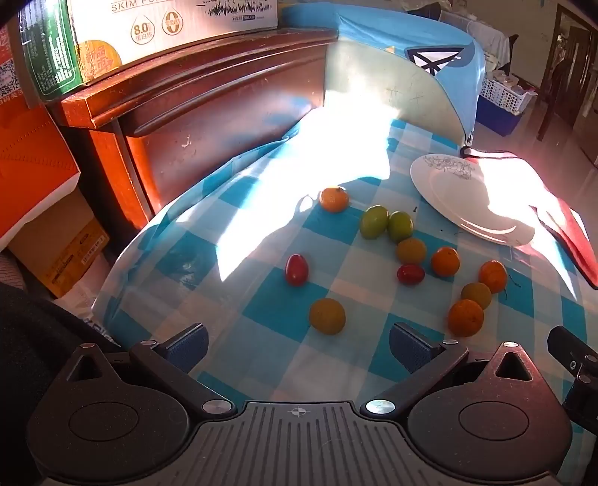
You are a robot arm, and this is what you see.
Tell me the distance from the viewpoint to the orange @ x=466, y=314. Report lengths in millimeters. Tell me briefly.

In this image, the depth of the orange @ x=466, y=314 is roughly 197mm.

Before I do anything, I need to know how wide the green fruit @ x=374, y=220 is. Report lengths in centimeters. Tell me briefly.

For the green fruit @ x=374, y=220, the width is 3.6cm.

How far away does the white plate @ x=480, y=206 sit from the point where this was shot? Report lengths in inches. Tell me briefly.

From the viewpoint of this photo, the white plate @ x=480, y=206 is 12.7in away.

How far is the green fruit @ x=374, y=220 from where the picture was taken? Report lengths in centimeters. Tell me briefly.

Along the camera's viewing axis, the green fruit @ x=374, y=220 is 26.6cm out.

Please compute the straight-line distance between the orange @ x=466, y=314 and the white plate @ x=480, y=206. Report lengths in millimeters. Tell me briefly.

The distance of the orange @ x=466, y=314 from the white plate @ x=480, y=206 is about 206mm.

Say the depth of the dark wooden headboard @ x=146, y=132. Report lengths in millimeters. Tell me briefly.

Seen from the camera, the dark wooden headboard @ x=146, y=132 lies at a depth of 211mm.

